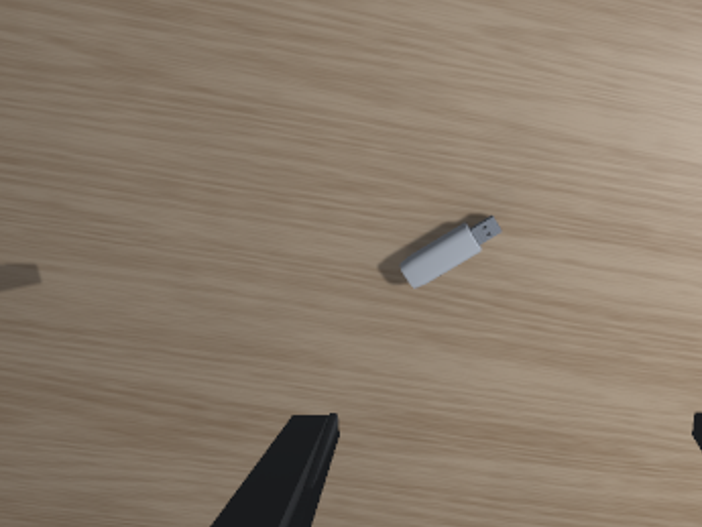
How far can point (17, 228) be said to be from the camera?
0.287 metres

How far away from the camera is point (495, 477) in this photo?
0.296m

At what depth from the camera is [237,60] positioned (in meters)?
0.251

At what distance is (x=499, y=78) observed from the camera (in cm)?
23.7

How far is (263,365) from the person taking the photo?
0.960 ft

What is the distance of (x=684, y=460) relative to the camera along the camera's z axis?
28.0 cm

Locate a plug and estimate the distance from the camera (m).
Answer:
(448, 251), 0.251 m

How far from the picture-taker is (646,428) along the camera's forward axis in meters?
0.277

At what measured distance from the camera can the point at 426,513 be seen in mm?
307
